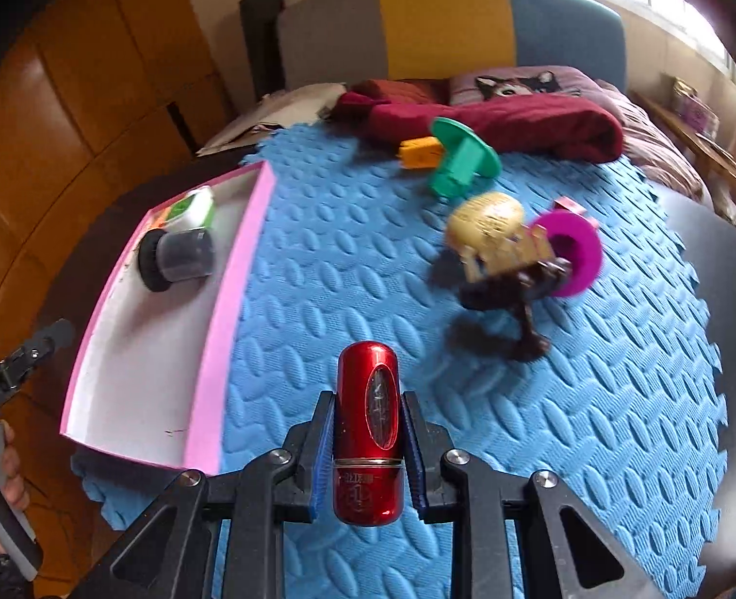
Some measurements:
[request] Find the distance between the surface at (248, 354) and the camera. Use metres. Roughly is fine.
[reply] Close to 0.18 metres.
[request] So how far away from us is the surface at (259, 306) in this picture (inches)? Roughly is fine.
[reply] The depth is 8 inches.
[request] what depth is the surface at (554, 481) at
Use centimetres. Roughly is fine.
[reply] 6 centimetres, roughly.
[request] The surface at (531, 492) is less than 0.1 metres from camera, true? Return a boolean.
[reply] true
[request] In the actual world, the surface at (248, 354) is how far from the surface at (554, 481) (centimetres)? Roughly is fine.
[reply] That's roughly 18 centimetres.
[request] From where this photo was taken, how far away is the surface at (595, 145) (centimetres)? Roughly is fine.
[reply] That's 22 centimetres.
